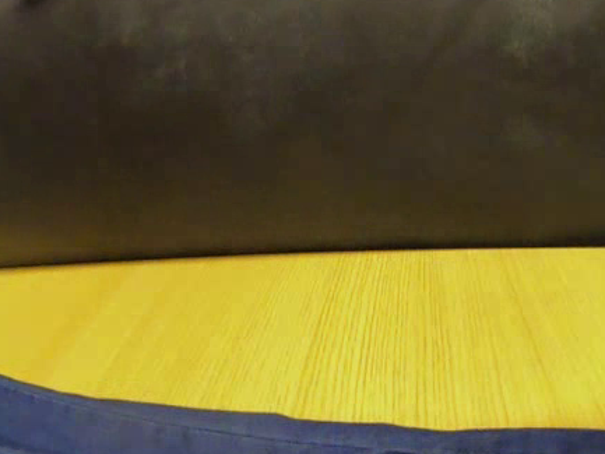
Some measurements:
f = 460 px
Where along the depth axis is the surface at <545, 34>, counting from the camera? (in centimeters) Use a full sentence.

The surface at <545, 34> has a depth from the camera of 23.5 cm.

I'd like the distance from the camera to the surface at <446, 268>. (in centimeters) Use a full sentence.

The distance from the camera to the surface at <446, 268> is 31.0 cm.

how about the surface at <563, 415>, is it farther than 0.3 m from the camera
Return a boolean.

false

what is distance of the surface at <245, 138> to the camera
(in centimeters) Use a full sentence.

From the viewpoint of this photo, the surface at <245, 138> is 30.6 cm away.

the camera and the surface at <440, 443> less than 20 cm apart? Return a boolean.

true

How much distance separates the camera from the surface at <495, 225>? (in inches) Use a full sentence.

In this image, the depth of the surface at <495, 225> is roughly 12.4 in.

